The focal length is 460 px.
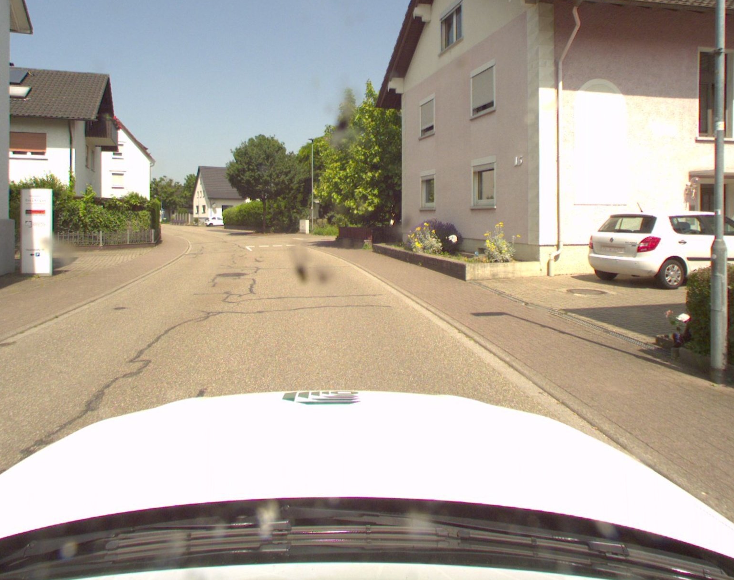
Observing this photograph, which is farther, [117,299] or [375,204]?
[375,204]

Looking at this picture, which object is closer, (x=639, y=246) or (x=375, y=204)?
(x=639, y=246)

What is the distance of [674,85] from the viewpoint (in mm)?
11960

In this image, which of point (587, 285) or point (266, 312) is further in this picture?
point (587, 285)

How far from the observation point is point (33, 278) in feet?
36.8

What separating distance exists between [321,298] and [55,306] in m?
4.78

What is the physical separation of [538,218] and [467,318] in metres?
5.33

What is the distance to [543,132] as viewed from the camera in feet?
36.3

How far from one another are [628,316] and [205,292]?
7.57 m

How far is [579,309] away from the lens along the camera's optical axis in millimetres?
7746

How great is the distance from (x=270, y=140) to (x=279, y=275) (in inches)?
1030

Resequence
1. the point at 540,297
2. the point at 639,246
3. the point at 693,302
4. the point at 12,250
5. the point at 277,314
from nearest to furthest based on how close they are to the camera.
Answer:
the point at 693,302 → the point at 277,314 → the point at 540,297 → the point at 639,246 → the point at 12,250

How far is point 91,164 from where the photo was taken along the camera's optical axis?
91.1ft

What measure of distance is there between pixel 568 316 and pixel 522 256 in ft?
16.7

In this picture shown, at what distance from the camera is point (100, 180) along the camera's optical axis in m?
30.9

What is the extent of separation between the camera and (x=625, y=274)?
32.7ft

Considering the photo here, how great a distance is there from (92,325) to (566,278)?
9809 millimetres

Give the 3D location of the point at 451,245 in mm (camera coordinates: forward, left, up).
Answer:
(14635, -2518, 1401)

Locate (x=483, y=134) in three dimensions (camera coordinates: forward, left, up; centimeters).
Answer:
(1315, -328, 439)

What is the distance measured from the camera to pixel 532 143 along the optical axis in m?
11.3

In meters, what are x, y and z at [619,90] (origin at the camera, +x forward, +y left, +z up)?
(11.51, -6.11, 4.85)

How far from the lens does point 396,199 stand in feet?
68.1

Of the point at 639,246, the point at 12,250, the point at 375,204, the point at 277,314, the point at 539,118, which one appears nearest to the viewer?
the point at 277,314
